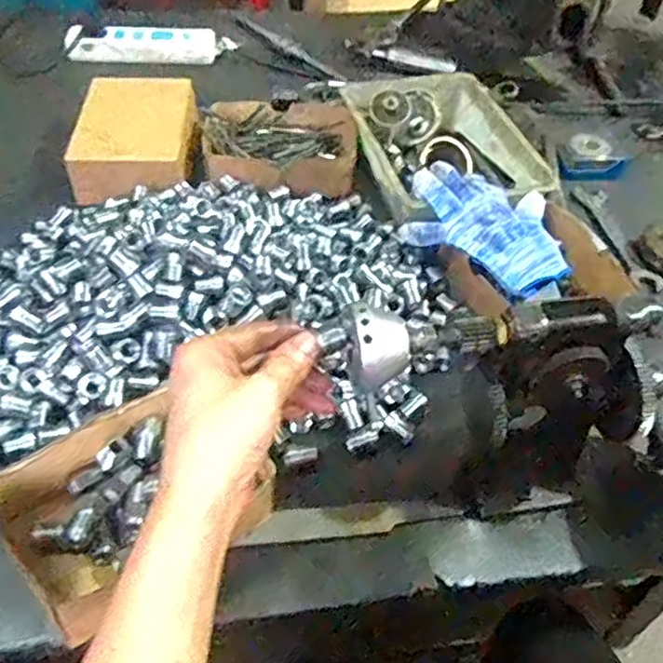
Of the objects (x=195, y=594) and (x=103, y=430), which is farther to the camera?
(x=103, y=430)

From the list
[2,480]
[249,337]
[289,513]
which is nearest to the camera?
[249,337]

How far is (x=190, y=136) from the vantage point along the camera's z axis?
0.751 meters

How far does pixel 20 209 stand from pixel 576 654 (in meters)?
0.713

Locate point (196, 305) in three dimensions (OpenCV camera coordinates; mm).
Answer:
(-113, -22, 564)

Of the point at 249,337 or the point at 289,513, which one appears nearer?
the point at 249,337

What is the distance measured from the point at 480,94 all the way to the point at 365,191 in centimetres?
19.3

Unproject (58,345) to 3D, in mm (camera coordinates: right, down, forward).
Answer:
(-220, 12, 539)

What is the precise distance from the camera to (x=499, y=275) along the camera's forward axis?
0.631 metres

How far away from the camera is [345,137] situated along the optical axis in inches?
31.63

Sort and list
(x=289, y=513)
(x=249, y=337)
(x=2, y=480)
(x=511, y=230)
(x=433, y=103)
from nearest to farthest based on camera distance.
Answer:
1. (x=249, y=337)
2. (x=2, y=480)
3. (x=289, y=513)
4. (x=511, y=230)
5. (x=433, y=103)

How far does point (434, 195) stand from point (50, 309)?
371mm

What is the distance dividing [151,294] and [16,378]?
0.124m

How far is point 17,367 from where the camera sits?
537 millimetres

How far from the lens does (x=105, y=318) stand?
1.768ft

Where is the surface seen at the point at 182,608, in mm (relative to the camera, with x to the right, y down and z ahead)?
(-65, 120, 289)

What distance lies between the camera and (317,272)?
603mm

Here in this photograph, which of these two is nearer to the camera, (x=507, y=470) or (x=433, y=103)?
(x=507, y=470)

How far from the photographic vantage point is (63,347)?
1.763 ft

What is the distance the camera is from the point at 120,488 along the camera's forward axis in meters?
0.457

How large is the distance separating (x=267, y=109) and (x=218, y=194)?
0.515 ft

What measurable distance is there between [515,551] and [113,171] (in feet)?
1.806

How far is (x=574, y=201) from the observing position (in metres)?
0.799
